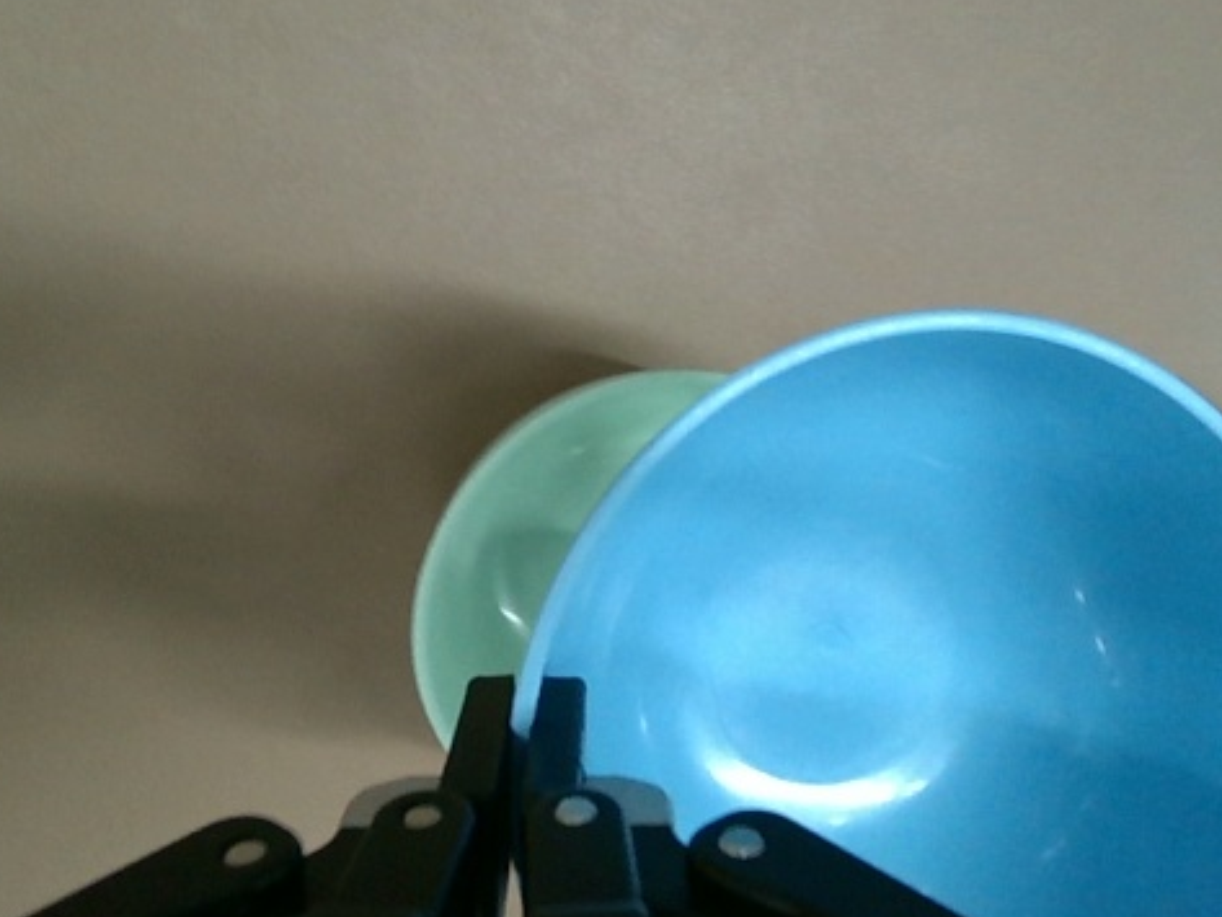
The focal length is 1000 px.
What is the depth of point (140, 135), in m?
0.26
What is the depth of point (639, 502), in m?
0.17
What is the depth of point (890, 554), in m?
0.19
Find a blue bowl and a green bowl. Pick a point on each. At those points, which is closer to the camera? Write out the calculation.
Blue bowl: at (952, 592), depth ≈ 19.0 cm
Green bowl: at (515, 515), depth ≈ 24.4 cm
Depths: 19.0 < 24.4
Closer: blue bowl
